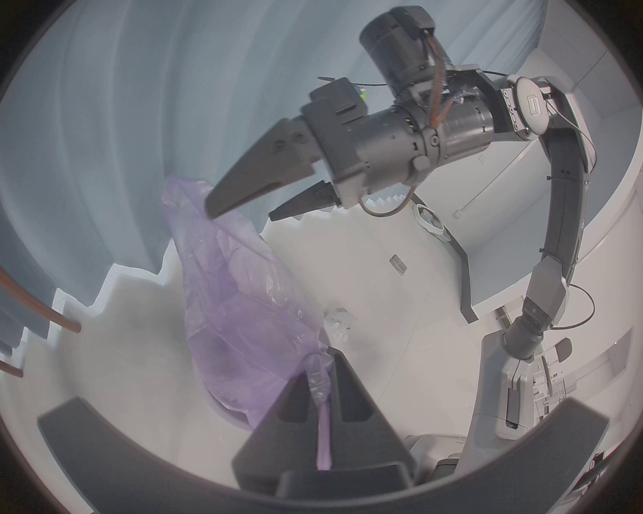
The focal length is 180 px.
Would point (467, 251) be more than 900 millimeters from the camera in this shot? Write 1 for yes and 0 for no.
1
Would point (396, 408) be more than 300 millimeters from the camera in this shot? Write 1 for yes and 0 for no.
1
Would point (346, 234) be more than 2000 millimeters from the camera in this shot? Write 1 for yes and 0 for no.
0
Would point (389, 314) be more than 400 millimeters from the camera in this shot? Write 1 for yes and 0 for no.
1
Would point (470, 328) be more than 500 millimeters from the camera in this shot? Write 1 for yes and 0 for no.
1
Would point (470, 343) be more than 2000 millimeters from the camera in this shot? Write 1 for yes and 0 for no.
0
